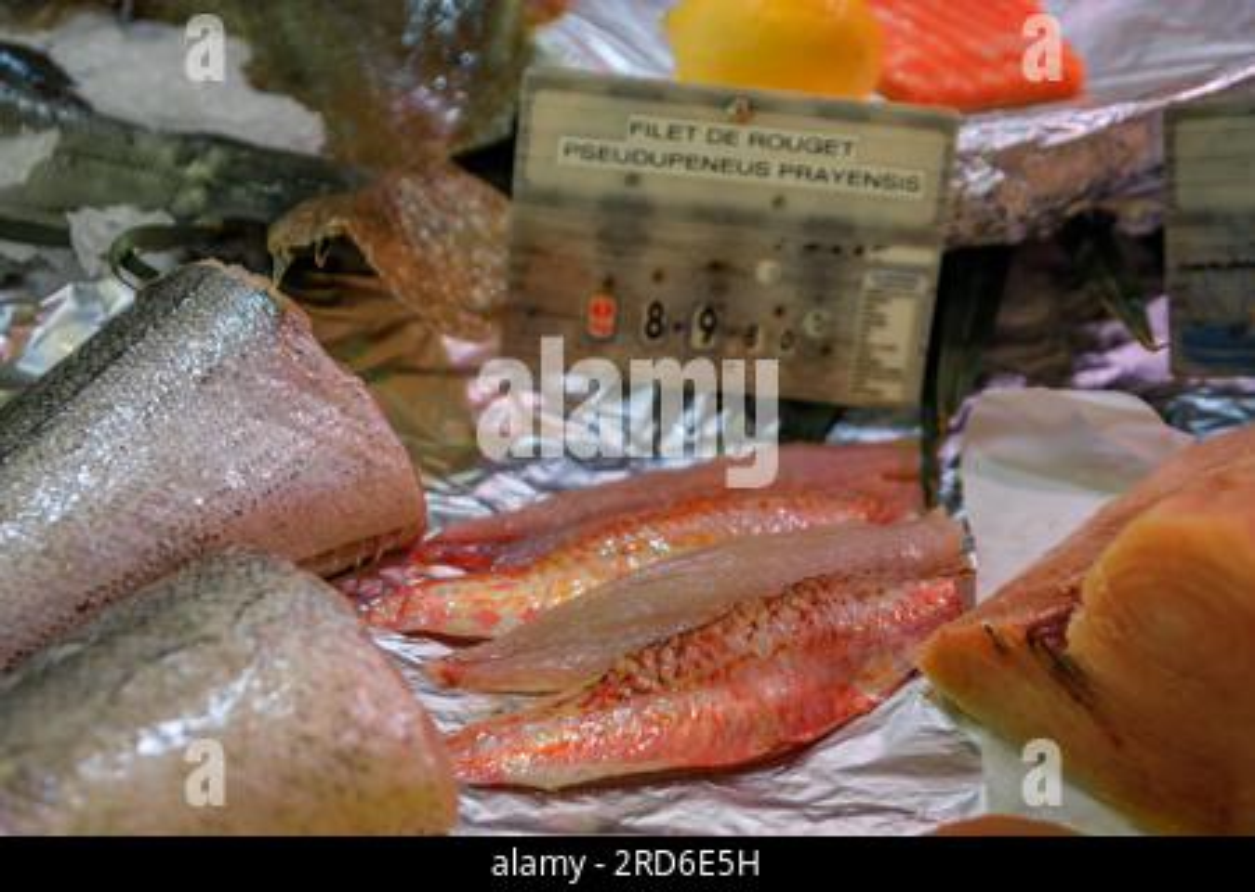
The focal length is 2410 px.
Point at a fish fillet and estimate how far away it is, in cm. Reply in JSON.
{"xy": [603, 561], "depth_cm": 61.2}
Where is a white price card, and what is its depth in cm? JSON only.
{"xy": [729, 232], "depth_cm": 63.6}
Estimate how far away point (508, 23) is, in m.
0.639
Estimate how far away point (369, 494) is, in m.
0.600
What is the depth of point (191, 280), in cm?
59.4
